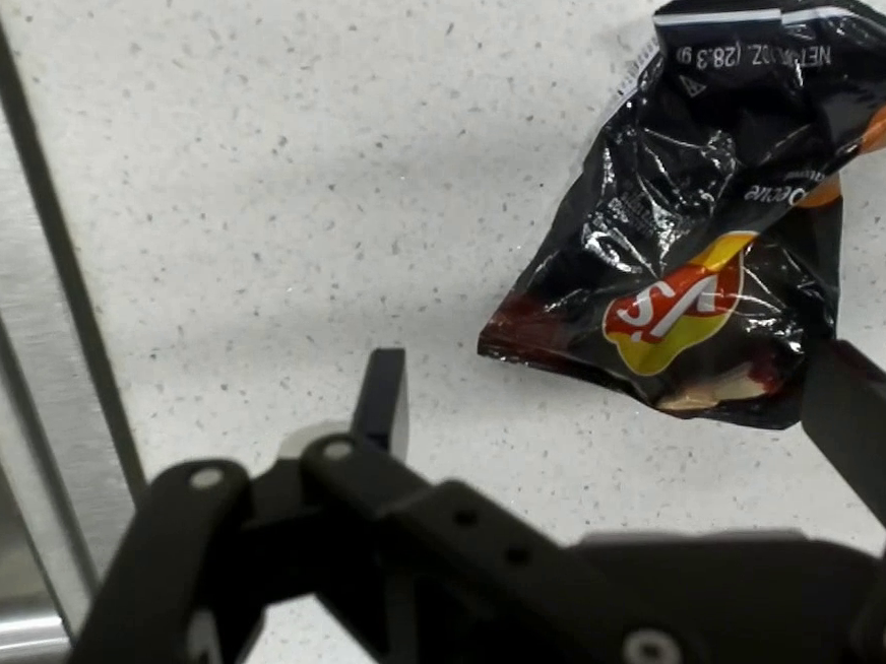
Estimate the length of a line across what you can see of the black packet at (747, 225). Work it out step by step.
Real span ≈ 13.8 cm
Edges: (650, 404), (867, 6)
Span in pixels = √((867 - 650)² + (404 - 6)²) = 453 px
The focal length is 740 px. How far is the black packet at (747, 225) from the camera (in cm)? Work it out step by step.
Distance from the camera = focal length × real span / span in pixels = 740 × 13.8 / 453 = 22.5 cm
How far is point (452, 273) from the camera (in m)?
0.27
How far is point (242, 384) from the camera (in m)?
0.28
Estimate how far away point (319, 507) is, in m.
0.11
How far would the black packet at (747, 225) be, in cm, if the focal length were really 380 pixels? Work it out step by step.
Distance from the camera = focal length × real span / span in pixels = 380 × 13.8 / 453 = 11.6 cm
